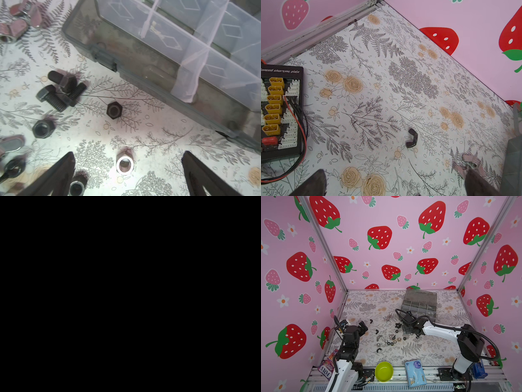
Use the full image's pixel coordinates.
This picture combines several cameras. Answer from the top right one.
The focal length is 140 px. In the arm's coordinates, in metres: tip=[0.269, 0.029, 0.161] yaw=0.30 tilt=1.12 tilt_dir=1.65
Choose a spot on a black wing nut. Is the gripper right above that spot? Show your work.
Black wing nut: pixel (411, 144)
Going straight down, the gripper lands at: (351, 191)
Gap right in the image ≈ 0.102 m
Gap up in the image ≈ 0.074 m
Image right, in the arm's axes = (cos(yaw), sin(yaw)) = (cos(0.30), sin(0.30)) = (0.955, 0.296)
Image up, in the arm's axes = (-sin(yaw), cos(yaw)) = (-0.296, 0.955)
Move = gap right × image right + gap up × image up = 0.102 × (0.955, 0.296) + 0.074 × (-0.296, 0.955) = (0.076, 0.101) m
Target = tip + move = (0.269, 0.029) + (0.076, 0.101) = (0.345, 0.130) m
Distance to move = √(0.076² + 0.101²) = 0.126 m
Lined up (within 0.02 m)? 0.126 ≥ 0.02, so no
